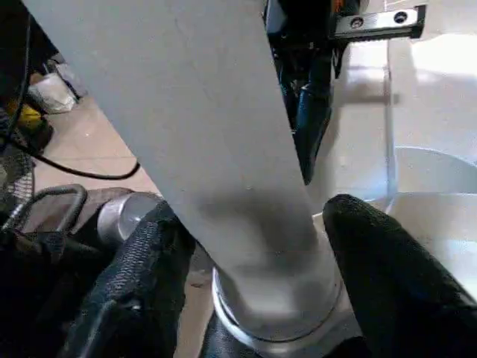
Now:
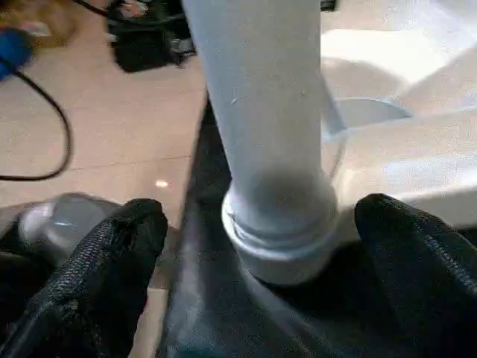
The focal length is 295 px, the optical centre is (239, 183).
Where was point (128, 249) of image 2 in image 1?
on the gripper
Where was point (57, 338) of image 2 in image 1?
on the gripper
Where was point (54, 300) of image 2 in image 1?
on the gripper
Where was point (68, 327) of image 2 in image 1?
on the gripper
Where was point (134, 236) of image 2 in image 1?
on the gripper
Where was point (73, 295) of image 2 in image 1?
on the gripper
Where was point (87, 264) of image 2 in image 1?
on the gripper
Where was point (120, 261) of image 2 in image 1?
on the gripper
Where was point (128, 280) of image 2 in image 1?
on the gripper
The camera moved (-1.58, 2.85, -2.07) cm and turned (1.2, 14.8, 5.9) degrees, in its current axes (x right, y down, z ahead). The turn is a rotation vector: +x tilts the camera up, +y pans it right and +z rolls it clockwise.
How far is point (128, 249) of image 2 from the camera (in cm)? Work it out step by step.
Same point in image 1: it moves with the camera, so can't triangulate
Depth by eye ≈ 7.4 cm
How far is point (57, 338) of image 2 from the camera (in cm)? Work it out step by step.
Same point in image 1: it moves with the camera, so can't triangulate
Depth by eye ≈ 5.5 cm
